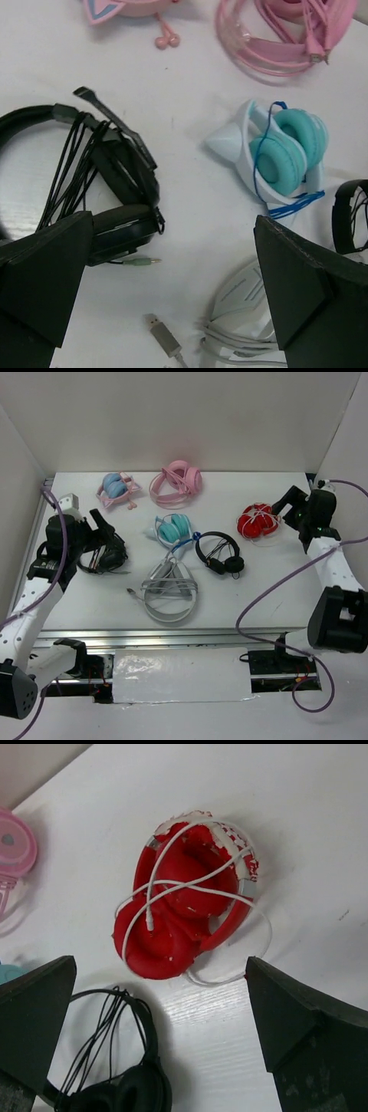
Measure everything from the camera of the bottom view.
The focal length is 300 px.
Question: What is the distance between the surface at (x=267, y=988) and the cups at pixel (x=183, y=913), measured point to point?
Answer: 17.1 cm

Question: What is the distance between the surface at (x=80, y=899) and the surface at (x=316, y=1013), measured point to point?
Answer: 39.2 cm

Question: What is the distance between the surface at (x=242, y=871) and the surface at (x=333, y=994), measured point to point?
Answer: 13.9 cm

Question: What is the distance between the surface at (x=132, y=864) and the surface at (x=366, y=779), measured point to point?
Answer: 26.3 cm

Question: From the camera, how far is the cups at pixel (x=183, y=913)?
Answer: 28.2 cm

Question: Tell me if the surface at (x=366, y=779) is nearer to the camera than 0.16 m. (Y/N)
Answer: N

